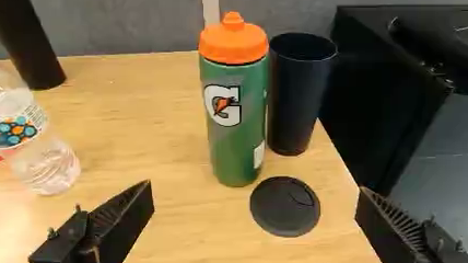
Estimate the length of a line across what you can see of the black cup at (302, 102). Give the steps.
Physical span: about 17.2 cm
Endpoints: (301, 153), (304, 33)
Apparent span = sqrt((304 - 301)^2 + (153 - 33)^2) = 120 px
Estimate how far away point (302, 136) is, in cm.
37.9
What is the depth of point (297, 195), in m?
0.35
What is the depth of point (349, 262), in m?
0.29
